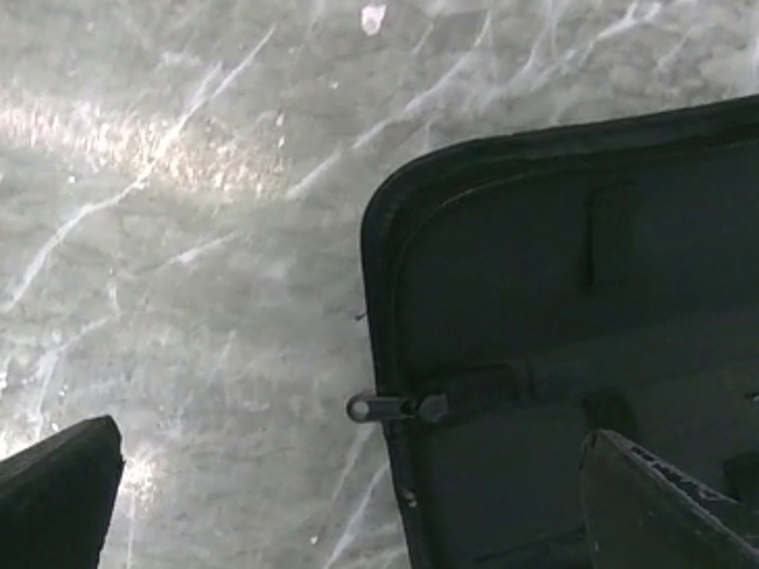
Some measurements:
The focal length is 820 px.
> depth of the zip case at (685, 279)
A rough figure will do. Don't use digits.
Thirty centimetres.
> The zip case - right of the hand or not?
Yes.
